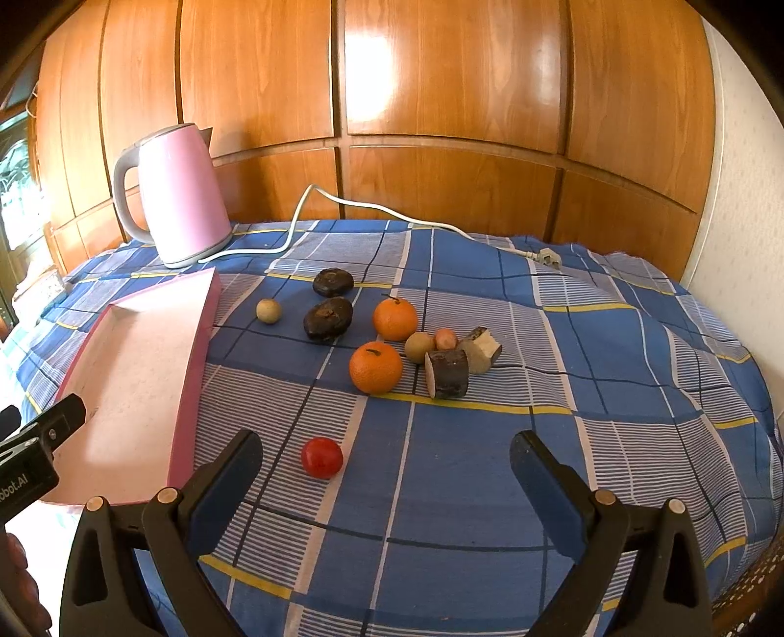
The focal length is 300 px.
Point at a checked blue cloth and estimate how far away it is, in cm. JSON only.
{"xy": [630, 379], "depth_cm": 23.0}
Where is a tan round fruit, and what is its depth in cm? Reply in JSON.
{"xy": [445, 337], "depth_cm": 24.3}
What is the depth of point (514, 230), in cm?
49.0
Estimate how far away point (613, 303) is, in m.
0.282
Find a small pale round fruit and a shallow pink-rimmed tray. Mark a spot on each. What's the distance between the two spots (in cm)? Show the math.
Small pale round fruit: pixel (415, 350), depth ≈ 24.6 cm
Shallow pink-rimmed tray: pixel (137, 370), depth ≈ 23.1 cm
Gap in the image plane ≈ 27.9 cm
Depth gap = 24.6 - 23.1 = 1.5 cm
Total distance = √(gap in the image plane² + depth gap²) = √(27.9² + 1.5²) = 27.9 cm
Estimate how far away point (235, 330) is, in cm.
28.4
